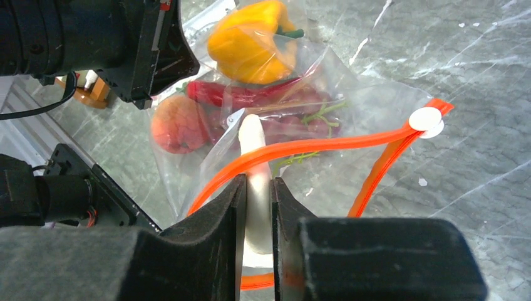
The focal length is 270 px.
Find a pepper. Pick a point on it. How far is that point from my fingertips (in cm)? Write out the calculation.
Where the fingertips would meet: at (259, 183), depth ≈ 14.9 cm
Pepper: at (253, 63), depth ≈ 24.6 cm
Ahead = object depth − fingertip depth = 24.6 − 14.9 = 9.7 cm
Right of the fingertips ≈ -1.0 cm
Down from the fingertips ≈ -9.7 cm
Straight-line distance = √(ahead² + right² + down²) = √(9.7² + (-1.0)² + (-9.7)²) = 13.8 cm
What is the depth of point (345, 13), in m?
0.281
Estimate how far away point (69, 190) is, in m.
0.358
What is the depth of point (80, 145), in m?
0.423
